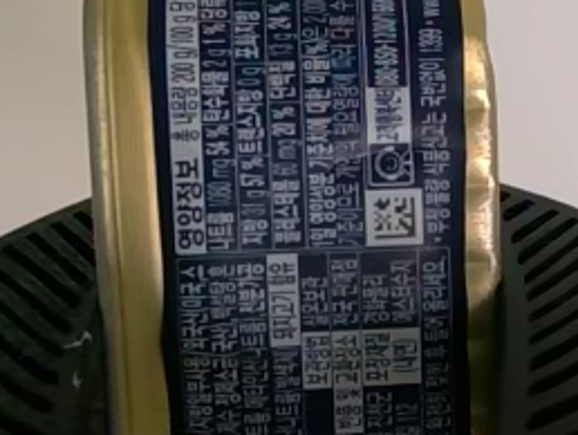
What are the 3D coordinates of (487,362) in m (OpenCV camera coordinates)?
(0.024, 0.018, 0.105)

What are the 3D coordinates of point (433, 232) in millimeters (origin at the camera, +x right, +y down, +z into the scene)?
(17, 2, 104)

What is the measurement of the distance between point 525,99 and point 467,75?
23.77 inches

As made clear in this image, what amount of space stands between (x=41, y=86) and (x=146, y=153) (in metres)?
0.43

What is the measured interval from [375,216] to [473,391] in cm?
2.5

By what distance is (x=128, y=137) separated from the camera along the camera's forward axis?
103 millimetres

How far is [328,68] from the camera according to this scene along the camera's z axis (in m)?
0.10

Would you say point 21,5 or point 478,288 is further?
point 21,5

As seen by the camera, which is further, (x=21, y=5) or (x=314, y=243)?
(x=21, y=5)

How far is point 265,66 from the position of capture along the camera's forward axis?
10.3cm

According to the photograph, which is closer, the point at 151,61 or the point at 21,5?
the point at 151,61

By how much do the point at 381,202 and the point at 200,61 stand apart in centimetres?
2.7

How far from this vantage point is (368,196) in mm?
103

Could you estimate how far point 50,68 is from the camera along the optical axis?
52.0cm

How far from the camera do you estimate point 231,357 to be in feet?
0.34

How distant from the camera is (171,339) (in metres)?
0.10

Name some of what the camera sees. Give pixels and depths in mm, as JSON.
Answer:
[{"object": "can", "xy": [317, 283], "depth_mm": 104}]

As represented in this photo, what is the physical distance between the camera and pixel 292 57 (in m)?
0.10
